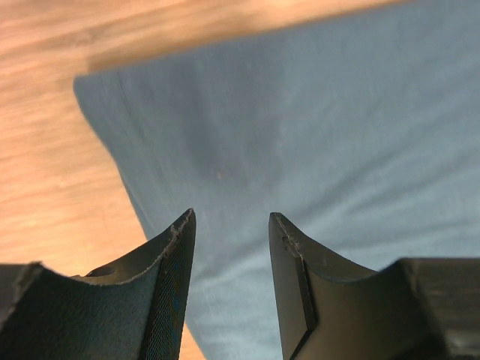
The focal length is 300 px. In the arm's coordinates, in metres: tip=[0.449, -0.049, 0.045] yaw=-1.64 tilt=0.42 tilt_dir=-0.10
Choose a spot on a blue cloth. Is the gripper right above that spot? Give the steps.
Blue cloth: pixel (339, 124)
Spot straight below the gripper: (233, 188)
Error right in the picture ≈ 0.058 m
Error up in the picture ≈ 0.040 m
Picture right, in the arm's axes = (cos(yaw), sin(yaw)) = (cos(-1.64), sin(-1.64)) = (-0.069, -0.998)
Picture up, in the arm's axes = (-sin(yaw), cos(yaw)) = (0.998, -0.069)
Move = error right * picture right + error up * picture up = 0.058 * (-0.069, -0.998) + 0.040 * (0.998, -0.069) = (0.036, -0.061) m
Target = tip + move = (0.449, -0.049) + (0.036, -0.061) = (0.485, -0.110) m
Length of the move = sqrt(0.036^2 + (-0.061)^2) = 0.071 m
Lined up (within 0.02 m)? 0.071 >= 0.02, so no
